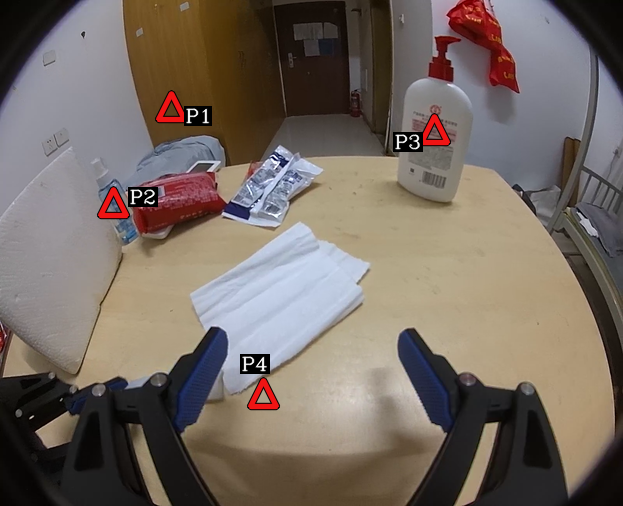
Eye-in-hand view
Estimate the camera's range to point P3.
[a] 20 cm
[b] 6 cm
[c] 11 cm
a
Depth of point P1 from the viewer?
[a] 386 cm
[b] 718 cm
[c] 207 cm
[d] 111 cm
d
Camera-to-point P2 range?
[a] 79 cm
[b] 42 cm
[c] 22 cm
c
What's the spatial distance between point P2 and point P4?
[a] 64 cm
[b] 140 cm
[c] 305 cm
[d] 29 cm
d
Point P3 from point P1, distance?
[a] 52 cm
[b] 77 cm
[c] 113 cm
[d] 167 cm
d
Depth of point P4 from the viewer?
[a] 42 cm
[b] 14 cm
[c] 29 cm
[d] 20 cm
b
